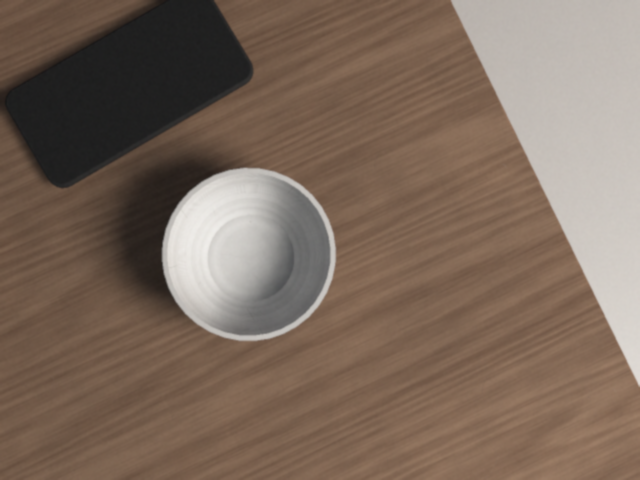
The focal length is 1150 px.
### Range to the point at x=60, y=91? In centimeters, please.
about 72.5 cm

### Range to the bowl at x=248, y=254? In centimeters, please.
about 72.4 cm

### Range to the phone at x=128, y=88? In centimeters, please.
about 72.7 cm

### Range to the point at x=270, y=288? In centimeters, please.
about 72.3 cm

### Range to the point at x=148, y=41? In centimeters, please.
about 73.0 cm

